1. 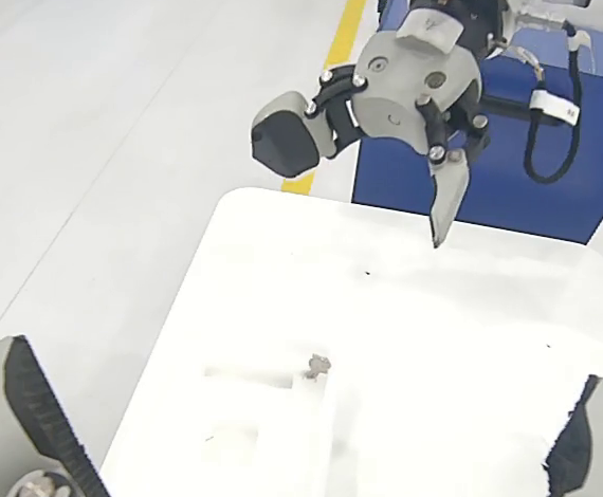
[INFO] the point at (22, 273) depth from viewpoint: 1.5 m
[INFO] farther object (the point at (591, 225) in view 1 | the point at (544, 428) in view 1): the point at (591, 225) in view 1
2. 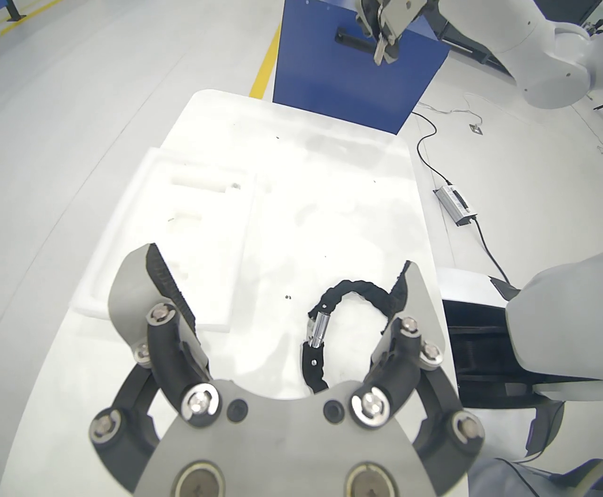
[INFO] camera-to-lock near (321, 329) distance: 0.3 m
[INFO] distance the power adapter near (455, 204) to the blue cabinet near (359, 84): 1.2 m
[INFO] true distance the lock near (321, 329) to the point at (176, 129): 0.5 m
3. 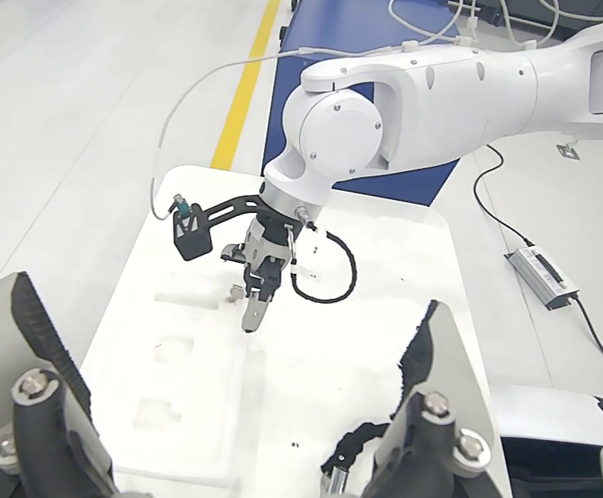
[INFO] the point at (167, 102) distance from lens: 2.0 m
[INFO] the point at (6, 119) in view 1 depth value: 2.1 m
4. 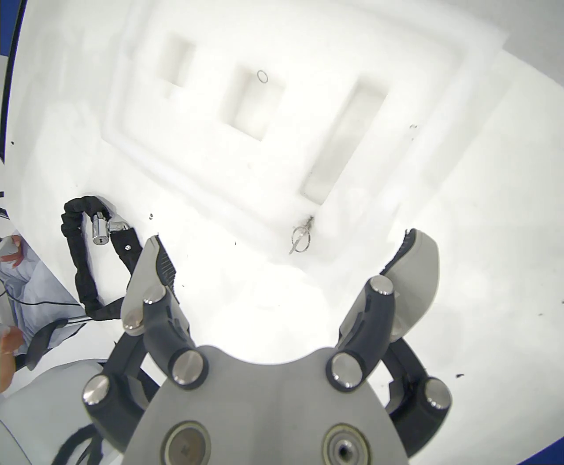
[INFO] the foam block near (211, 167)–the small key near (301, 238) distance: 0.1 m
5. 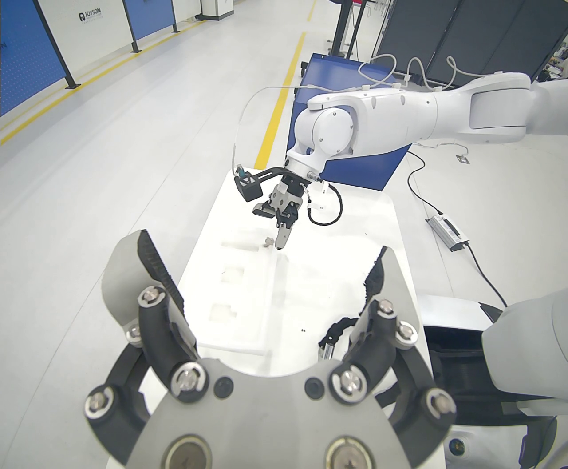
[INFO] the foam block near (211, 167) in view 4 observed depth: 0.2 m
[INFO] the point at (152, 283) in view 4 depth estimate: 0.1 m
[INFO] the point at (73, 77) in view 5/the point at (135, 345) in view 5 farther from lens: the point at (73, 77) in view 5
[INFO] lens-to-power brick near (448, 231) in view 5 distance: 1.4 m
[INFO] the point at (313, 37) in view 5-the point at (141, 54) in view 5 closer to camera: the point at (141, 54) in view 5
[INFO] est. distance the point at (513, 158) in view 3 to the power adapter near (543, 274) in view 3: 1.0 m
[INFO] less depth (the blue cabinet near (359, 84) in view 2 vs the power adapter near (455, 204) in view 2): the blue cabinet
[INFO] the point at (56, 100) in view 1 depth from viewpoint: 2.2 m
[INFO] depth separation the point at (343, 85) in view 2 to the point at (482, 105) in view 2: 1.8 m
